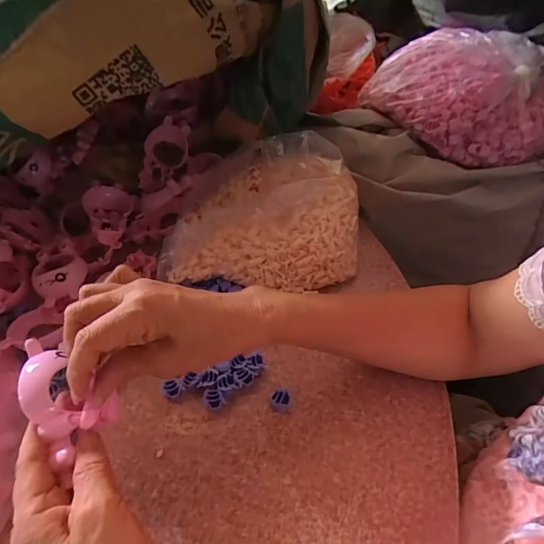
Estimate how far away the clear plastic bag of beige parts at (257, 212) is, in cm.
48.8
